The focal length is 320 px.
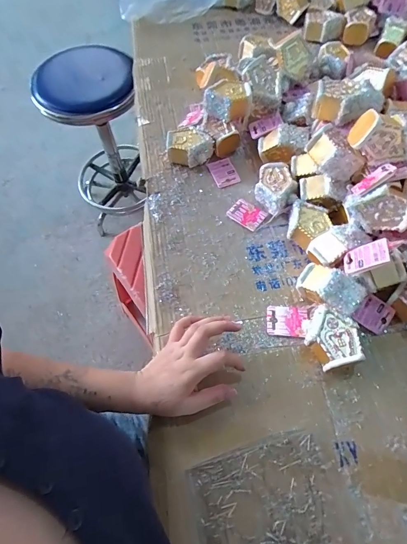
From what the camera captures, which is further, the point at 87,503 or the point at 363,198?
the point at 363,198

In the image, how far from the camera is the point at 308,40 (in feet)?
2.593

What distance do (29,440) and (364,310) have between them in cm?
44.2

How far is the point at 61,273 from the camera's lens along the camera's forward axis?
1328mm

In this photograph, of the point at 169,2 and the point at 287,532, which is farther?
the point at 169,2

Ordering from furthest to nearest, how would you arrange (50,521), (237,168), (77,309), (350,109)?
(77,309) → (237,168) → (350,109) → (50,521)

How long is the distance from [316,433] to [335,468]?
4.2cm

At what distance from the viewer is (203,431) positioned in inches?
16.62

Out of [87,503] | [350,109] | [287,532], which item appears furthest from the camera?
[350,109]

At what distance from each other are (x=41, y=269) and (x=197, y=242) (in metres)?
1.032

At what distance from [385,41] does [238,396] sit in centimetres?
82.9

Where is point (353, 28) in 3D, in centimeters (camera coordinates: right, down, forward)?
(35.1, -57.0, 76.1)

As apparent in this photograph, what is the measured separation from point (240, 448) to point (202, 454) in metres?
0.048

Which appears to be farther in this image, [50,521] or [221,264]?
[221,264]

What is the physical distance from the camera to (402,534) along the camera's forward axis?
368mm

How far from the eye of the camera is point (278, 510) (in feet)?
1.243

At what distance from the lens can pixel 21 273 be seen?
135.3 cm

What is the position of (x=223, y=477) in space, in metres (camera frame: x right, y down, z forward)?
(0.024, 0.249, 0.394)

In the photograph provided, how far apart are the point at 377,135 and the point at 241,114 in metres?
0.255

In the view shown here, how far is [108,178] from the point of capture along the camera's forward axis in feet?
4.555

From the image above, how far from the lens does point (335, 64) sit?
0.698 meters

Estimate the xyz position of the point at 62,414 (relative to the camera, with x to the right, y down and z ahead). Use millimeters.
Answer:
(-120, 121, 276)

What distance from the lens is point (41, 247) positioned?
1364 millimetres
